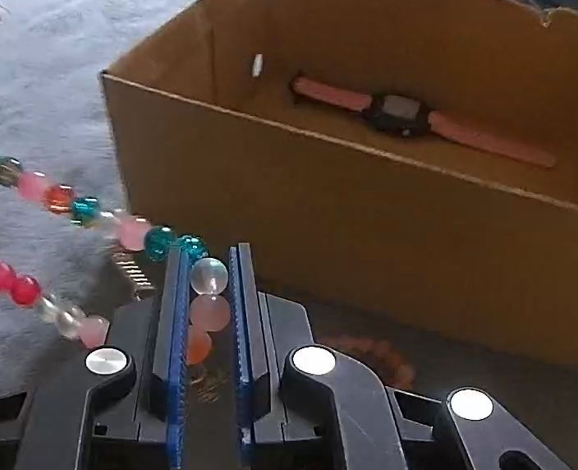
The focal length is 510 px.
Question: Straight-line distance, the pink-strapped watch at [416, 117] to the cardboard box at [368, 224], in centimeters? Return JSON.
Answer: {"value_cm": 18.6}

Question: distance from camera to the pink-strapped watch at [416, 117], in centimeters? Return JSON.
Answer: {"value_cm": 37.4}

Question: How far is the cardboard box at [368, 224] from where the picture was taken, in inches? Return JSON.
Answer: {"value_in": 8.7}

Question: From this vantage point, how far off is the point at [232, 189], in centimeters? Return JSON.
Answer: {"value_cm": 23.9}

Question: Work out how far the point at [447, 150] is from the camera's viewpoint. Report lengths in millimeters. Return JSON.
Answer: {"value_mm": 367}

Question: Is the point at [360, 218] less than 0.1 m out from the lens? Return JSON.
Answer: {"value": false}

